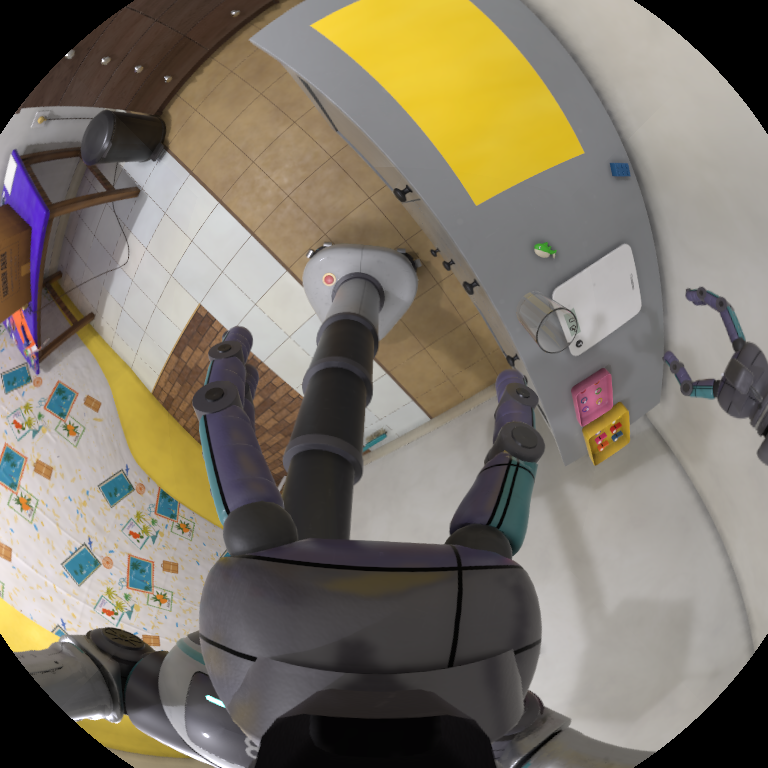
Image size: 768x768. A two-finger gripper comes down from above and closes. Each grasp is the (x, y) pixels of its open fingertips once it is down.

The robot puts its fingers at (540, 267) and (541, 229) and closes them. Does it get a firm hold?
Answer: Yes

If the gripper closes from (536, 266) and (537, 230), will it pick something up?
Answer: Yes

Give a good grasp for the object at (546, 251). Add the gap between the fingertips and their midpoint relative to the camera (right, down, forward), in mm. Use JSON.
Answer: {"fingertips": [[535, 233], [551, 266]], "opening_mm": 66, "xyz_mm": [267, -223, 369]}

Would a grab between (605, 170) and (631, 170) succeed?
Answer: No

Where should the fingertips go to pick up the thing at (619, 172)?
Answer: [[616, 157], [620, 181]]

